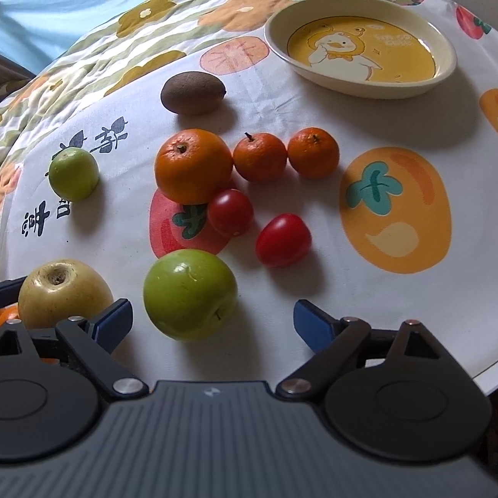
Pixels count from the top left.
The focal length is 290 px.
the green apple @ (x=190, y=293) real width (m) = 0.053
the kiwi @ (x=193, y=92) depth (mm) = 234
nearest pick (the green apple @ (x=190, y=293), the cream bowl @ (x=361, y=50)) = green apple
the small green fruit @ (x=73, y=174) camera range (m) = 0.243
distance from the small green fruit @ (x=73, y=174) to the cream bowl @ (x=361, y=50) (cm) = 31.4
